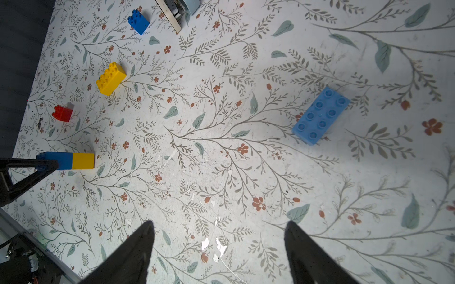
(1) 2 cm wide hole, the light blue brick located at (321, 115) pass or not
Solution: No
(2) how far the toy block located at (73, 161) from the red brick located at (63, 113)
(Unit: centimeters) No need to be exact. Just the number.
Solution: 16
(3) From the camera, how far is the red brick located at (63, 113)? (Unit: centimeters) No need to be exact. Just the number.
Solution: 39
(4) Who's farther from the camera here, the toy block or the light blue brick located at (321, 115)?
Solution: toy block
